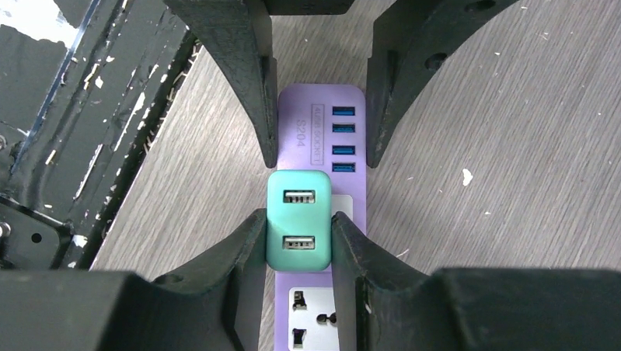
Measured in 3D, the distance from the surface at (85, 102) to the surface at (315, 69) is 147 millimetres.
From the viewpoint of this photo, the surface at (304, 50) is 214 millimetres away.
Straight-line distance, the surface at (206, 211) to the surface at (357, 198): 97 millimetres.
